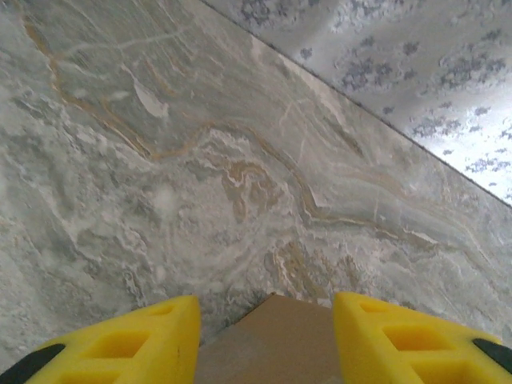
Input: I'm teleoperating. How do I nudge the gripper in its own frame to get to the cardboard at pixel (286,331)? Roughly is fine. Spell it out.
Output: one centimetre right, eight centimetres down, six centimetres forward
